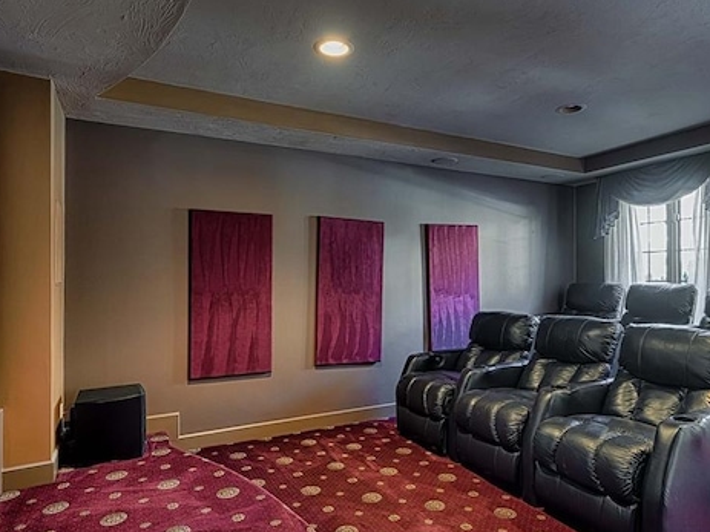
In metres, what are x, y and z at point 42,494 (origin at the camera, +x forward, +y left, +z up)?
(2.60, 1.55, -1.14)

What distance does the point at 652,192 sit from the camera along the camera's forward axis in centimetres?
491

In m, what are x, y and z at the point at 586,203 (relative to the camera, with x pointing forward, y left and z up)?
(5.89, -2.77, 0.75)

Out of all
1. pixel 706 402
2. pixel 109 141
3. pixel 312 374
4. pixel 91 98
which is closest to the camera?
pixel 706 402

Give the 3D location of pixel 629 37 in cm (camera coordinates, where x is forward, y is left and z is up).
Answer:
(262, -146, 121)

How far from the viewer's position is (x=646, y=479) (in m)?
2.20

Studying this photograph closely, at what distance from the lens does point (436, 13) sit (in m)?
2.43

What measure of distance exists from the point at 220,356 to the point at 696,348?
329 cm

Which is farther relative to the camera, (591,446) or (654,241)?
(654,241)

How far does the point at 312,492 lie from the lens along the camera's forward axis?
10.3 feet

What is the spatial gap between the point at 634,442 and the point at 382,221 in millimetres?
3001

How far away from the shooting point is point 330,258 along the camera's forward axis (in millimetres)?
4546

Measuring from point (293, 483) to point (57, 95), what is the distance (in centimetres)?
275

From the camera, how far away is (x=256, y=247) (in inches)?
166

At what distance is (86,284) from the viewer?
3714 mm

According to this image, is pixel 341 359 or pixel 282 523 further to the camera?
pixel 341 359

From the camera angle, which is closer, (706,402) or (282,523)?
(282,523)

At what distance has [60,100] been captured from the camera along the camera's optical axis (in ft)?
10.5

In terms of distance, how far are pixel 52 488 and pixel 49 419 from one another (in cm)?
35

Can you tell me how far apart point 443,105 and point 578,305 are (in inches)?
116

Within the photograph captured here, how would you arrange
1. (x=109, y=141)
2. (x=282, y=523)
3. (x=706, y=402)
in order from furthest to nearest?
1. (x=109, y=141)
2. (x=706, y=402)
3. (x=282, y=523)

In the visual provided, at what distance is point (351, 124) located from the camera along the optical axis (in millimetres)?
4067

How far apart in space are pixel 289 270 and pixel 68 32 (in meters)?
2.45
